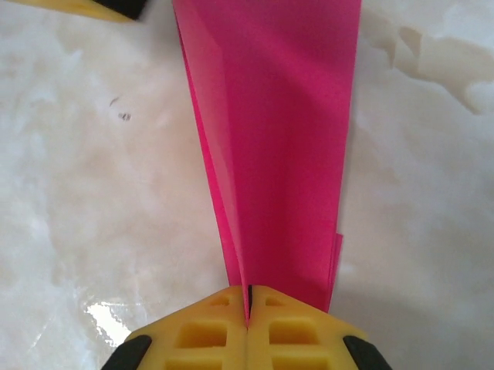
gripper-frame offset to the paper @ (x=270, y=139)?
0.8 centimeters right, 4.0 centimeters up, 4.0 centimeters forward

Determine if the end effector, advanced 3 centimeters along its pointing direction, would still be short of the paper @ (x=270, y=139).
Yep

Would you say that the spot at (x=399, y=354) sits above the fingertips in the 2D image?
Nope

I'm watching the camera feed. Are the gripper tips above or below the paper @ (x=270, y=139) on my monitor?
Below

